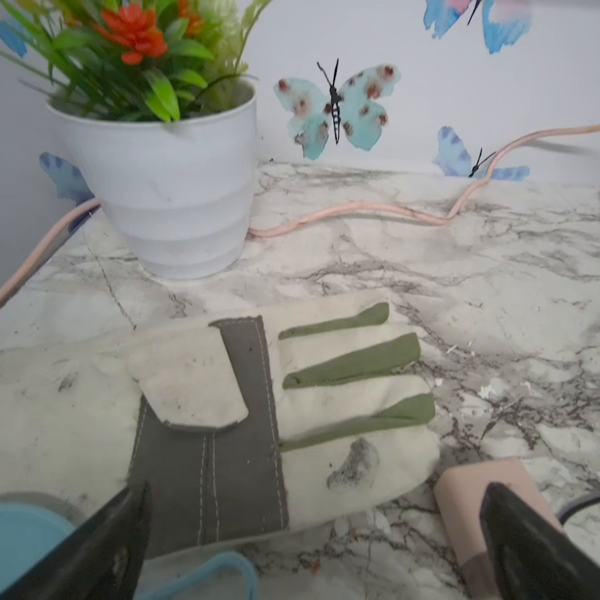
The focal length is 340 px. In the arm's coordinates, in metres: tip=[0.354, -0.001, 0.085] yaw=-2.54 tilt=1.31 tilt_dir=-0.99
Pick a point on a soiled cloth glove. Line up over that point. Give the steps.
Soiled cloth glove: at (188, 415)
Where the gripper would land: (300, 568)
Error right in the image ≈ -0.063 m
Error up in the image ≈ 0.062 m
Image right, in the arm's axes = (cos(yaw), sin(yaw)) = (cos(-2.54), sin(-2.54)) = (-0.824, -0.566)
Image up, in the arm's axes = (-sin(yaw), cos(yaw)) = (0.566, -0.824)
Move = error right · image right + error up · image up = -0.063 · (-0.824, -0.566) + 0.062 · (0.566, -0.824) = (0.087, -0.015) m
Target = tip + move = (0.354, -0.001) + (0.087, -0.015) = (0.441, -0.016) m
Length of the move = √(0.087² + (-0.015)²) = 0.088 m
Lined up before moving (within 0.02 m)? 0.088 ≥ 0.02, so no
